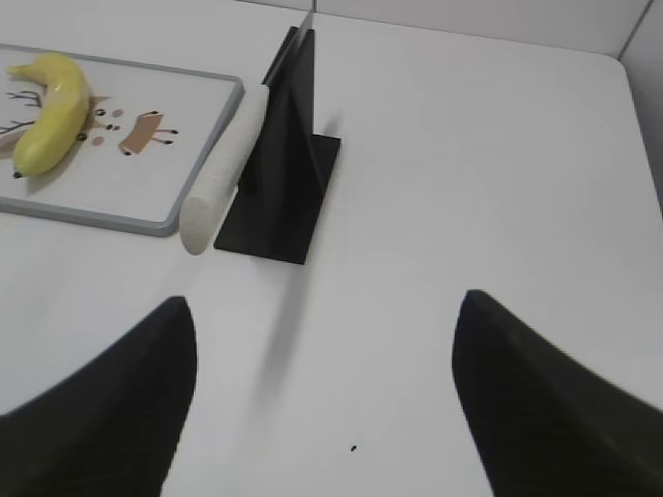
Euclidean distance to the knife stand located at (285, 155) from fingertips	0.30 metres
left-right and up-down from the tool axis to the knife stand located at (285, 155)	left: 0.03 metres; down: 0.04 metres
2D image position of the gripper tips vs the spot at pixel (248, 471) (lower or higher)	higher
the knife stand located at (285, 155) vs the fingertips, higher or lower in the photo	higher
